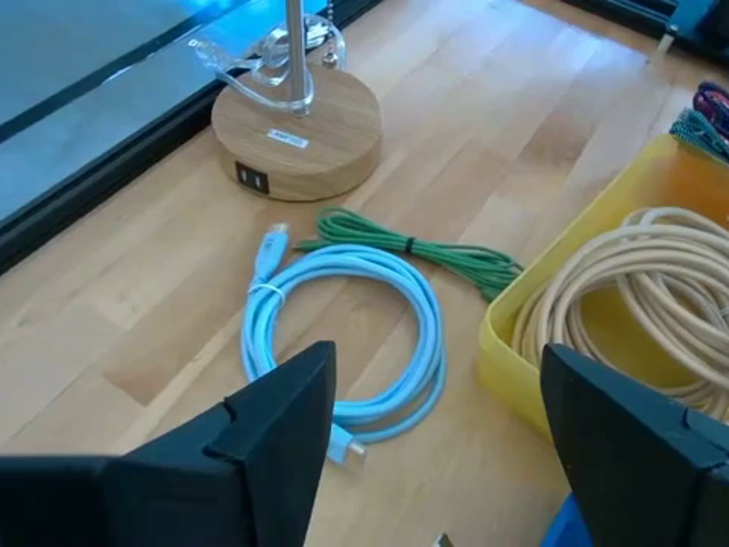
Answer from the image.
**Question:** Is the point at x=233, y=225 at less than 20 cm from the camera? Reply YES or NO.
**Answer:** NO

**Question:** what is distance between the point at x=260, y=256 and the point at x=233, y=225
(in cm) Number only.
**Answer:** 4.8

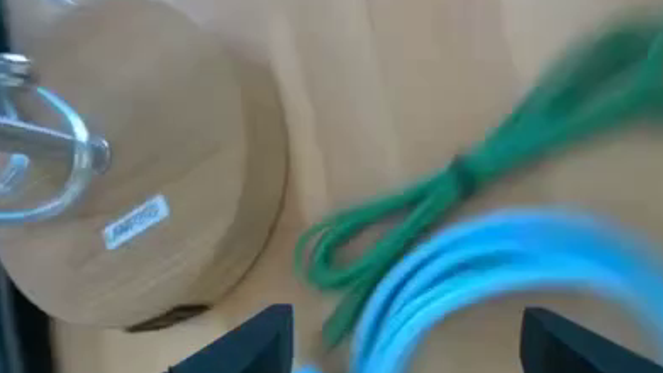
**Question:** Is the point at x=265, y=350 at less than 20 cm from the camera? Reply YES or NO.
**Answer:** YES

**Question:** what is distance between the point at x=73, y=253 and the point at x=587, y=17
(in cm) Number only.
**Answer:** 22.2

